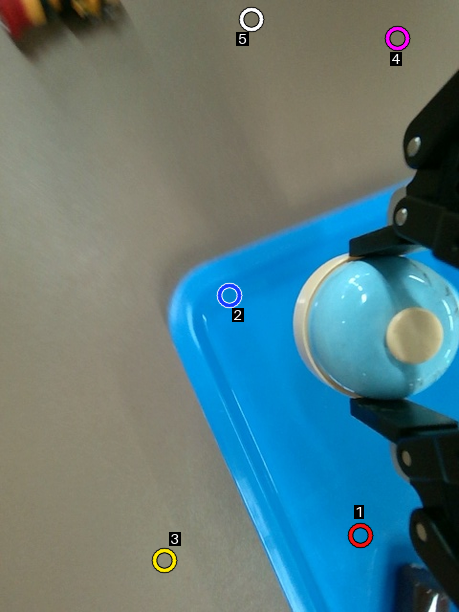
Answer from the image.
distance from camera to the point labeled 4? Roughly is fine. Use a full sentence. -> The z-distance from the camera to the point labeled 4 is 30 centimetres.
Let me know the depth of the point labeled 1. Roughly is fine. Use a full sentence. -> The point labeled 1 appears at a camera distance of 26 centimetres.
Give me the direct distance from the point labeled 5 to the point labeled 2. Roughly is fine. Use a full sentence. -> The direct distance between the point labeled 5 and the point labeled 2 works out to 21 centimetres.
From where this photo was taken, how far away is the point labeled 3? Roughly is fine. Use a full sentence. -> The point labeled 3 lies at roughly 23 centimetres from the camera.
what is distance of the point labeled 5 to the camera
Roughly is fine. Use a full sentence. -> The point labeled 5 sits 28 centimetres from the camera.
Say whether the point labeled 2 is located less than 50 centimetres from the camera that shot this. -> Yes
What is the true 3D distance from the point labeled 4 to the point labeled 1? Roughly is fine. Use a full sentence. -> Measured point to point, the point labeled 4 and the point labeled 1 are 39 centimetres apart.
